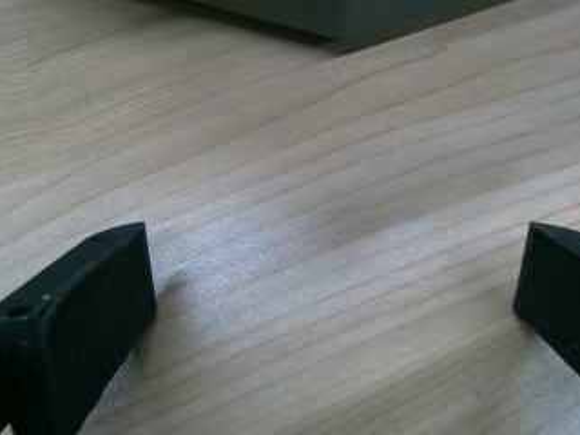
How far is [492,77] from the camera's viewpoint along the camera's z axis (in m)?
0.163

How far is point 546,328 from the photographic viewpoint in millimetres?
86

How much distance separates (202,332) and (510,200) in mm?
112

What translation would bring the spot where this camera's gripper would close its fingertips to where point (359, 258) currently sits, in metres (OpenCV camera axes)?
(0.011, 0.006, 0.014)

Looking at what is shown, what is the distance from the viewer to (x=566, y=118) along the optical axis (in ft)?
0.500

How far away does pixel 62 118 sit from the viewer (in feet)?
0.517

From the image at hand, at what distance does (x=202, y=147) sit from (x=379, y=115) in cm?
7.0

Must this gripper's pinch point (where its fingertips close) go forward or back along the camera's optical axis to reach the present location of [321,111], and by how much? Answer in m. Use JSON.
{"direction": "forward", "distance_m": 0.043}

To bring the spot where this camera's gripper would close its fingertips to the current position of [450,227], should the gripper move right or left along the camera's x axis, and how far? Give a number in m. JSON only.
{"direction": "right", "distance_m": 0.043}

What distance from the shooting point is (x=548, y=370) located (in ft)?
0.361

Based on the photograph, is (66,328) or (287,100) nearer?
(66,328)

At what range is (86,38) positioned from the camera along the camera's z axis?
0.590 feet

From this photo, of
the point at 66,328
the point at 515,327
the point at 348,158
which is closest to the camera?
the point at 66,328

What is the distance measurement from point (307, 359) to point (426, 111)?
0.106 m

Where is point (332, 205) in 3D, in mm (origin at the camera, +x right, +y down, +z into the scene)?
(15, -4, 136)

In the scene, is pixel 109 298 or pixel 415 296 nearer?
pixel 109 298

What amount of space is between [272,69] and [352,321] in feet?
0.361

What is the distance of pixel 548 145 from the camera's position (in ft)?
0.481

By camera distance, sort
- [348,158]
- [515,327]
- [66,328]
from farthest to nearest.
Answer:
[348,158] > [515,327] > [66,328]

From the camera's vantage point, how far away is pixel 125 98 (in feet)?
0.531

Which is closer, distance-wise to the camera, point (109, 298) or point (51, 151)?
point (109, 298)

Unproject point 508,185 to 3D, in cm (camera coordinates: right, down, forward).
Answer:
(7.8, -1.1, 13.9)

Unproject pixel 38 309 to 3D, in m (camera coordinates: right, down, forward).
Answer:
(-0.039, 0.014, 0.062)

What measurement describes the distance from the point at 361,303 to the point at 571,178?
0.300 ft

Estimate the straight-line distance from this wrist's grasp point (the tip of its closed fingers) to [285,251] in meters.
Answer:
0.020

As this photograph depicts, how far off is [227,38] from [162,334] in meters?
0.131

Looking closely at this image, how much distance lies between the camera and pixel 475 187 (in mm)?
139
